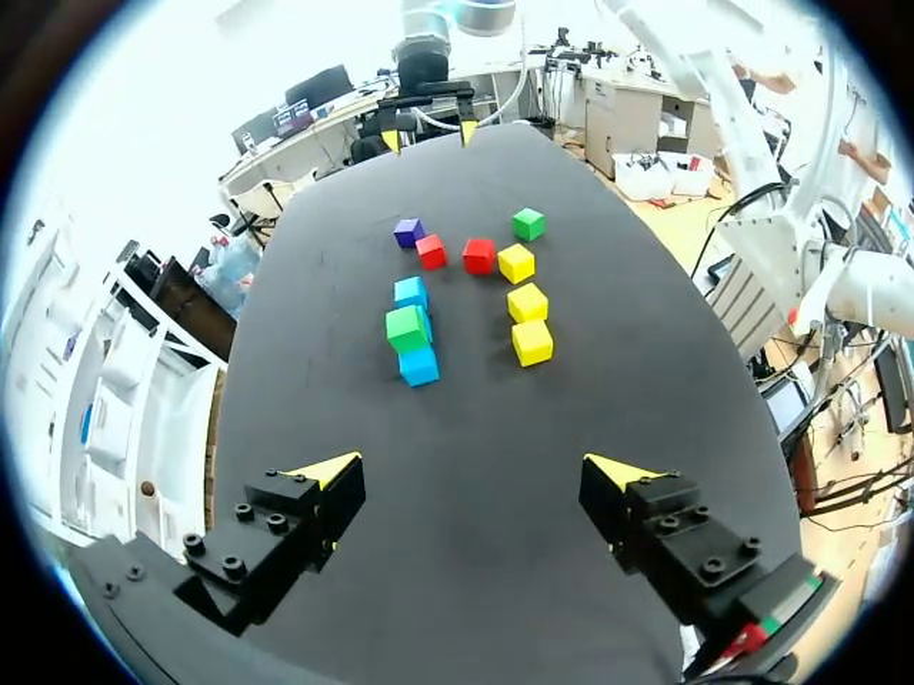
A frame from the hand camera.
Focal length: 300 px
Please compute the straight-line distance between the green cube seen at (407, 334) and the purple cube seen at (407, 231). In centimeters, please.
Best guess: 19.7 cm.
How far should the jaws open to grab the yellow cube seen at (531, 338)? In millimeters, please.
34 mm wide.
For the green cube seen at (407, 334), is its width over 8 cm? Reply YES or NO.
NO.
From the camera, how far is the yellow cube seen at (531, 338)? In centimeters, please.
The depth is 26.8 cm.
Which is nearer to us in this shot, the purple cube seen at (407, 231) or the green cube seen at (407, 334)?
Should be the green cube.
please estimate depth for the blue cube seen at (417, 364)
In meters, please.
Looks like 0.274 m.
